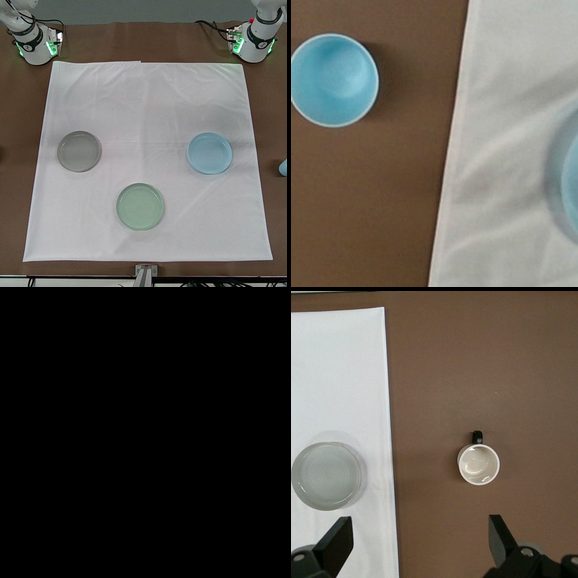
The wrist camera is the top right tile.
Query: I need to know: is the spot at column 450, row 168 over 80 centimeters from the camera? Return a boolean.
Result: False
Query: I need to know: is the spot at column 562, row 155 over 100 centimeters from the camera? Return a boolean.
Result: False
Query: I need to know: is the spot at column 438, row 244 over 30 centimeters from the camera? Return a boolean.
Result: True
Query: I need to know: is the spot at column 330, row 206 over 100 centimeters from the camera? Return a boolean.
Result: False
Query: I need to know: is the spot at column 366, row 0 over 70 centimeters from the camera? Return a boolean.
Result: False
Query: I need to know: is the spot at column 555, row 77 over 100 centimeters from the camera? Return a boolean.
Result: False
